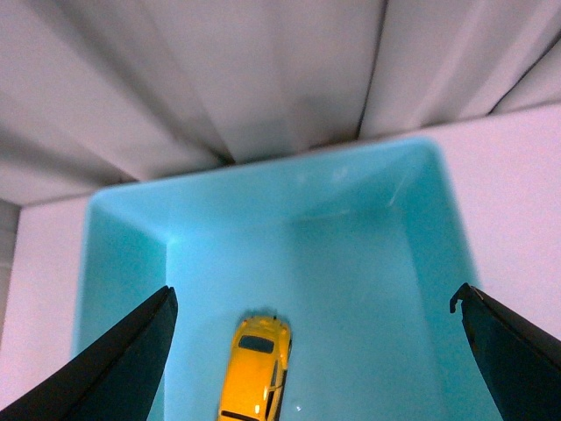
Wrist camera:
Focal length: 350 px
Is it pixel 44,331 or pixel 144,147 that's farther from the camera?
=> pixel 44,331
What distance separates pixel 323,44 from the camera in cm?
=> 21.0
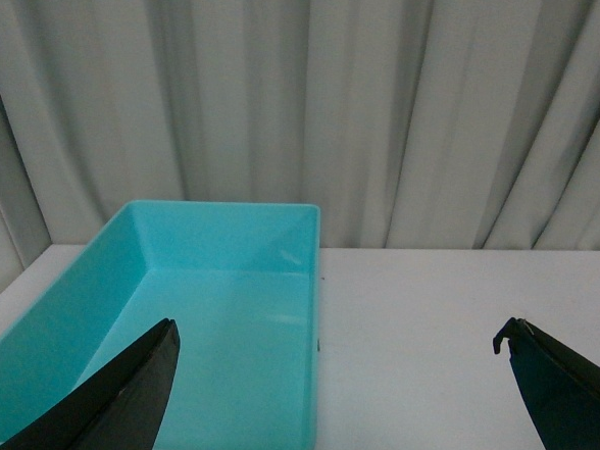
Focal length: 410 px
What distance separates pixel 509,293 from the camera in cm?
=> 52.5
